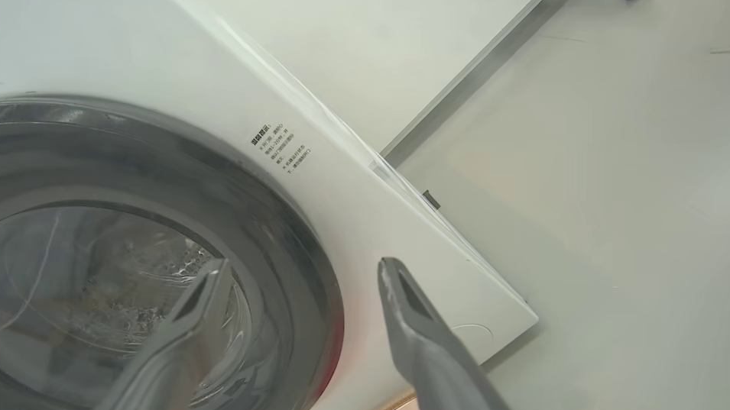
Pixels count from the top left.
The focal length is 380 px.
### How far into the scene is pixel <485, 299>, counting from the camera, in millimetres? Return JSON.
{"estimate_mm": 504}

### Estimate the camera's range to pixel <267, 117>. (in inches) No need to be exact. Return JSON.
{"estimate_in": 13}

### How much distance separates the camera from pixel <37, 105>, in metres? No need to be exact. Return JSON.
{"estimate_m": 0.27}

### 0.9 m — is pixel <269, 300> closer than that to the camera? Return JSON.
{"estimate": true}

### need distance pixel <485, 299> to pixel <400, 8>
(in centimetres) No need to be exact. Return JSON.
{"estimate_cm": 72}

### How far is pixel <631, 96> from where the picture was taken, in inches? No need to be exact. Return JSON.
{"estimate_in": 29}

